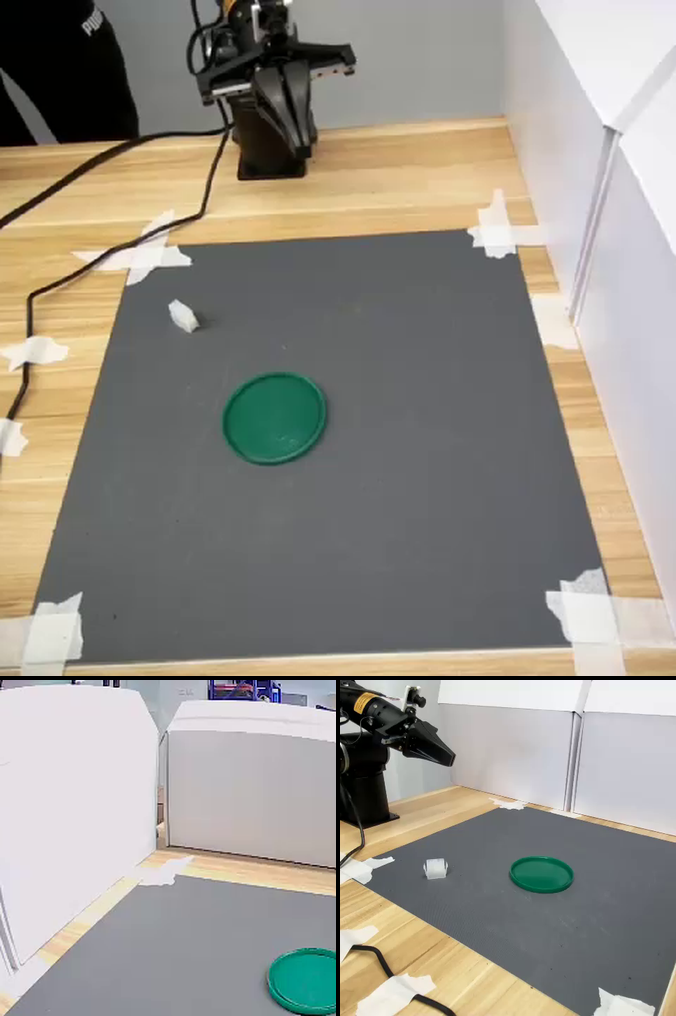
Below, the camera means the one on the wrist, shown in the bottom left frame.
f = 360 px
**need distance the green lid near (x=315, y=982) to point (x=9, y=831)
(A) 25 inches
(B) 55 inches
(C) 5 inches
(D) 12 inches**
D

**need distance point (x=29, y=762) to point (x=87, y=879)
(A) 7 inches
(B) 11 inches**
A

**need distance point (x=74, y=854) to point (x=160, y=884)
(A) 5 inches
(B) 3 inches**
A

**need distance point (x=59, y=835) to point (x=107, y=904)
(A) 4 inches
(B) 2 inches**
A

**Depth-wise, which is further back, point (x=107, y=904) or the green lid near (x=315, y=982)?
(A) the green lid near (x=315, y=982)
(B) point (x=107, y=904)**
B

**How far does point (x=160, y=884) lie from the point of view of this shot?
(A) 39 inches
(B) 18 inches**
B

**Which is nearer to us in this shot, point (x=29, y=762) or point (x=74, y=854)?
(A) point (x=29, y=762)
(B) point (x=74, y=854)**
A

